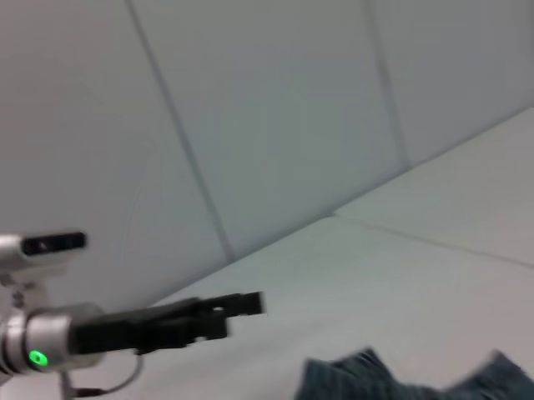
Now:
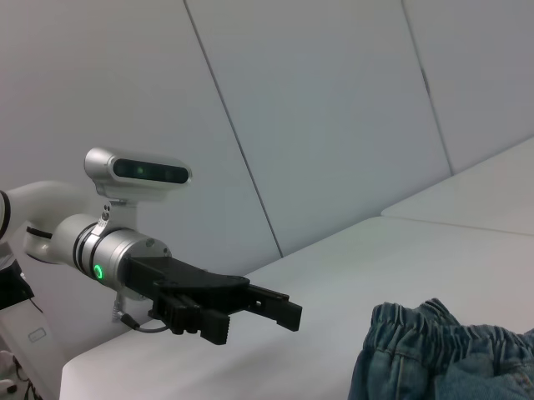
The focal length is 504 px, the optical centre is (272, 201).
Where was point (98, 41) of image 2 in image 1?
[25, 37]
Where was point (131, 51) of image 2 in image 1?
[63, 48]
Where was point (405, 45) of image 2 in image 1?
[359, 38]
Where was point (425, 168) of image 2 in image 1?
[380, 166]
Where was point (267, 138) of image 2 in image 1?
[215, 139]
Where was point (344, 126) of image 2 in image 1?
[296, 124]
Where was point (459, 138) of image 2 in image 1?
[413, 134]
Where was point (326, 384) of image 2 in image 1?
out of view
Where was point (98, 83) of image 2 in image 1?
[27, 84]
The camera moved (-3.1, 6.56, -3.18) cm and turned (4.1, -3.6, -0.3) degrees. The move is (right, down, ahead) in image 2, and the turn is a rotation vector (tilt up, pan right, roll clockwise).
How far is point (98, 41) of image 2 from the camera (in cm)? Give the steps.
Match in image 1: (25, 37)
Lens distortion: small
With the camera's turn undone = (25, 37) rotated by (-4.1, 3.6, 0.3) degrees = (68, 79)
Shift in y = 79 − 41 = 38 px
Pixels from centre = 79 − 201 = -122 px
Depth = (focal length × move down − pixels from centre × move ahead) / shift = (504 × 6.56 − (-122) × (-3.18)) / 38 = (3306.24 − 387.96) / 38 = 2918.28 / 38 = 76.8 cm
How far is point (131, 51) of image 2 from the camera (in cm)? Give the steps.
Match in image 1: (63, 48)
Lens distortion: small
With the camera's turn undone = (63, 48) rotated by (-4.1, 3.6, 0.3) degrees = (103, 89)
Shift in y = 89 − 51 = 38 px
Pixels from centre = 89 − 201 = -112 px
Depth = (focal length × move down − pixels from centre × move ahead) / shift = (504 × 6.56 − (-112) × (-3.18)) / 38 = (3306.24 − 356.16) / 38 = 2950.08 / 38 = 77.6 cm
